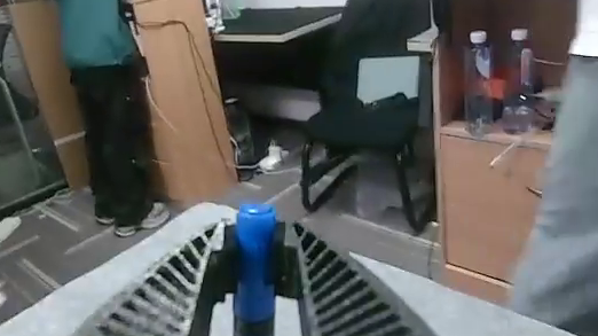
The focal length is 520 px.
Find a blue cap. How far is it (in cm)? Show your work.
Position in the image: (257, 218)
Edge pixels: (253, 321), (256, 204)
Size in pixels = sqrt((256 - 253)^2 + (321 - 204)^2) = 117 px
Actual size: about 2.9 cm
Depth = focal length * actual size / size in pixels = 520 * 2.9 / 117 = 12.9 cm
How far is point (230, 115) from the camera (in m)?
2.161
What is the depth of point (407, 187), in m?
1.678
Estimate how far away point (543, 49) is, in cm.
110.7
